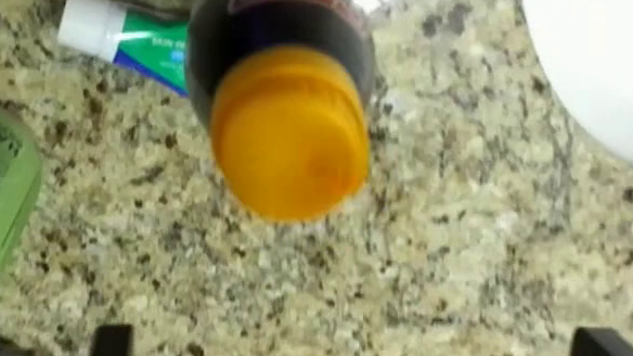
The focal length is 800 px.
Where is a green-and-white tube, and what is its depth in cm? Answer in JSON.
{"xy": [156, 48], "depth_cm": 32.8}
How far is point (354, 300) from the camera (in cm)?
41.8
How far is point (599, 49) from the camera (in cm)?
34.3
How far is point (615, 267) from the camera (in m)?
0.401
